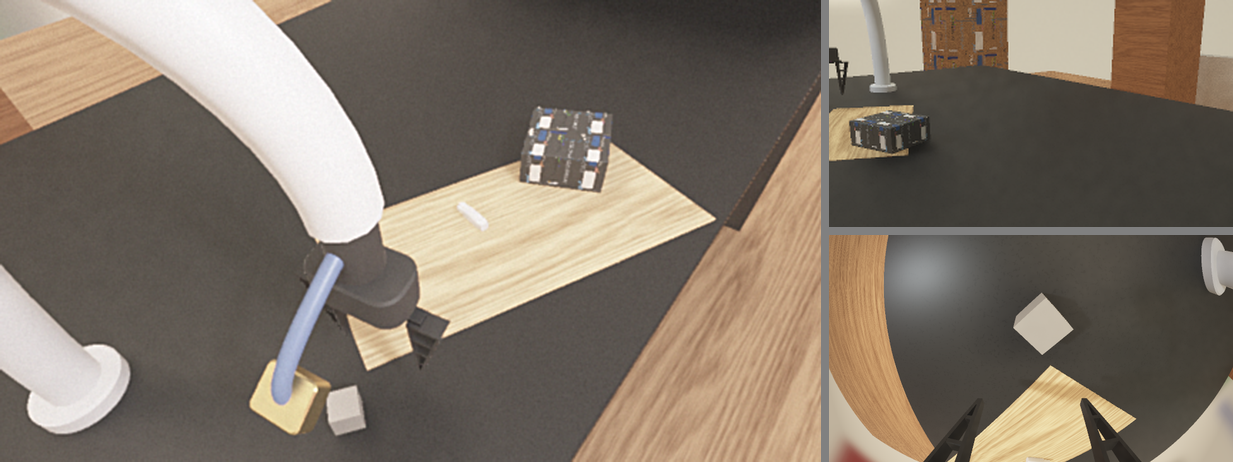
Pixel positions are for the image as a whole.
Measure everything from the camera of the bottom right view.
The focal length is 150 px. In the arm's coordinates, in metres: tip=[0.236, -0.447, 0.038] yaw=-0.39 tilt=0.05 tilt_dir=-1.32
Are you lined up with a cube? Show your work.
Cube: at (1042, 324)
Where the gripper would land: (1030, 374)
Gap right in the image ≈ 0.006 m
Gap up in the image ≈ 0.063 m
Image right, in the arm's axes = (cos(yaw), sin(yaw)) = (cos(-0.39), sin(-0.39)) = (0.925, -0.380)
Image up, in the arm's axes = (-sin(yaw), cos(yaw)) = (0.380, 0.925)
Move = gap right · image right + gap up · image up = 0.006 · (0.925, -0.380) + 0.063 · (0.380, 0.925) = (0.029, 0.056) m
Goal = tip + move = (0.236, -0.447) + (0.029, 0.056) = (0.265, -0.391) m
Distance to move = √(0.029² + 0.056²) = 0.063 m
Lined up (within 0.02 m)? 0.063 ≥ 0.02, so no
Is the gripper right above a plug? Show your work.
Plug: at (1036, 459)
Where the gripper would land: (1030, 374)
Gap right in the image ≈ 0.009 m
Gap up in the image ≈ -0.225 m
Image right, in the arm's axes = (cos(yaw), sin(yaw)) = (cos(-0.39), sin(-0.39)) = (0.925, -0.380)
Image up, in the arm's axes = (-sin(yaw), cos(yaw)) = (0.380, 0.925)
Move = gap right · image right + gap up · image up = 0.009 · (0.925, -0.380) + (-0.225) · (0.380, 0.925) = (-0.077, -0.212) m
Goal = tip + move = (0.236, -0.447) + (-0.077, -0.212) = (0.159, -0.659) m
Distance to move = √((-0.077)² + (-0.212)²) = 0.226 m
Lined up (within 0.02 m)? 0.226 ≥ 0.02, so no
